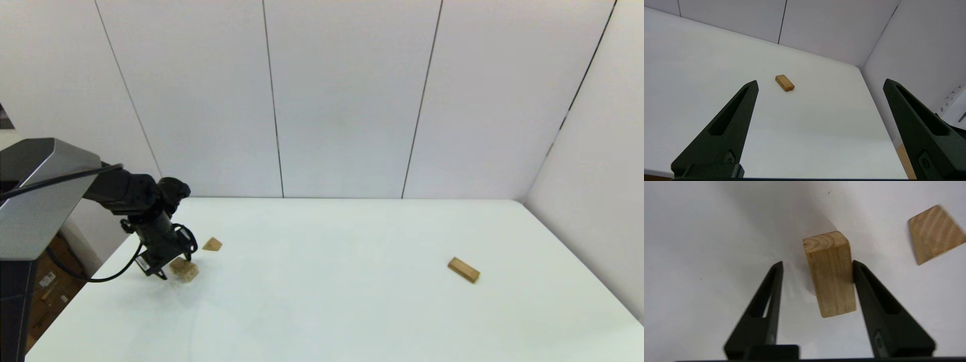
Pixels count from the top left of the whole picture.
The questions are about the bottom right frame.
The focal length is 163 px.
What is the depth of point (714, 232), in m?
0.122
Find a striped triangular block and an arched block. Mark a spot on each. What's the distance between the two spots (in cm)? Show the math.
Striped triangular block: at (933, 234), depth ≈ 12.2 cm
Arched block: at (831, 276), depth ≈ 12.0 cm
Gap in the image plane ≈ 8.5 cm
Depth gap = 12.2 - 12.0 = 0.2 cm
Total distance = sqrt(gap in the image plane^2 + depth gap^2) = sqrt(8.5^2 + 0.2^2) = 8.5 cm
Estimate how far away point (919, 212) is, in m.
0.128
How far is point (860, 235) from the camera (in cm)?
13.3
